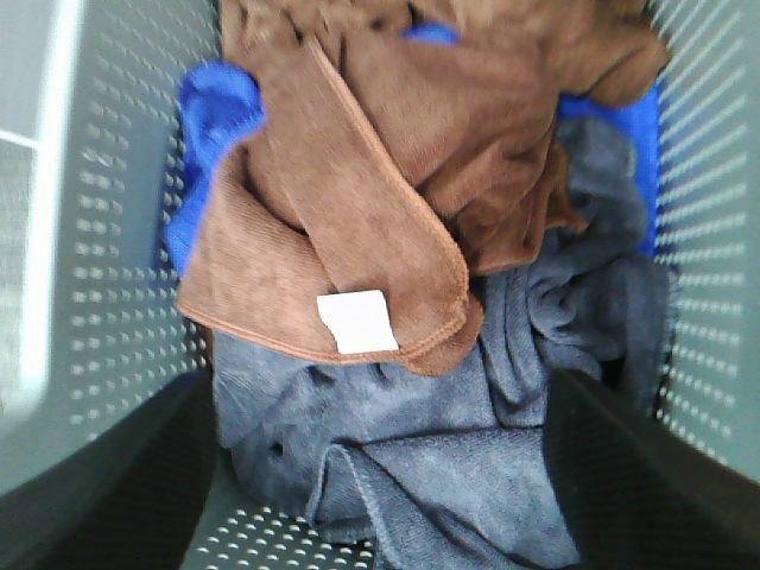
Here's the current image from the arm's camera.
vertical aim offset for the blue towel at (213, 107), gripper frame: up: 3.6 cm
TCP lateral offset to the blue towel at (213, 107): left: 8.5 cm
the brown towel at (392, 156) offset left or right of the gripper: right: 0.8 cm
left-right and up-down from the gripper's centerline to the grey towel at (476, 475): right: 4.5 cm, down: 10.7 cm
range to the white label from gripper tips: 12.5 cm
